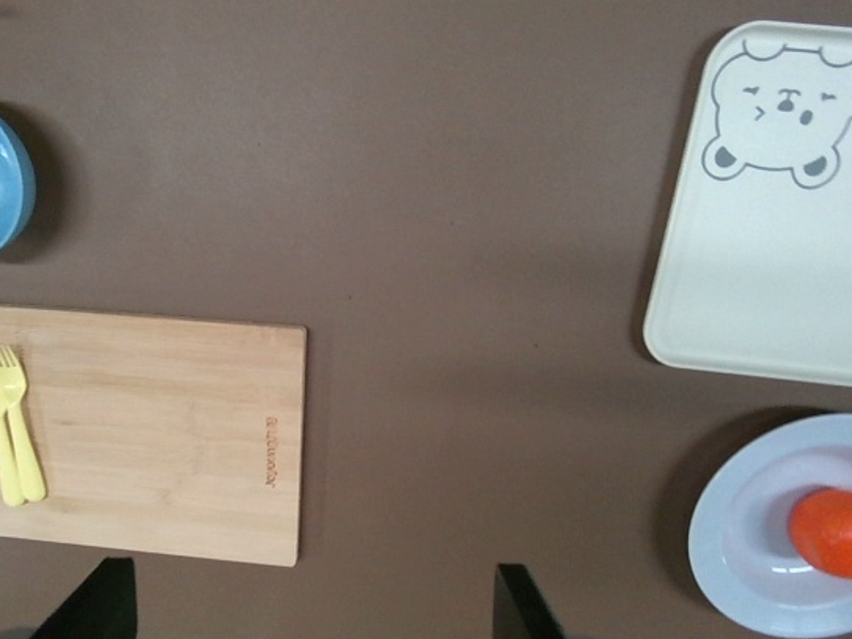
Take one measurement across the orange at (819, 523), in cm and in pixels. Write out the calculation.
Physical size: about 6.7 cm
Endpoints: (819, 490), (819, 568)
Size in pixels = 568 - 490 = 78 px
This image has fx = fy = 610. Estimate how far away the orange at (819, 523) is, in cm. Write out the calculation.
Depth = focal length * physical size / size in pixels = 610 * 6.7 / 78 = 52.4 cm
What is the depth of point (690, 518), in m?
0.568
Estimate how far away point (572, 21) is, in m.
0.458
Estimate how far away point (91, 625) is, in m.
0.126
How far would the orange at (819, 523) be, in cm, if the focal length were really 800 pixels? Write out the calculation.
Depth = focal length * physical size / size in pixels = 800 * 6.7 / 78 = 68.7 cm
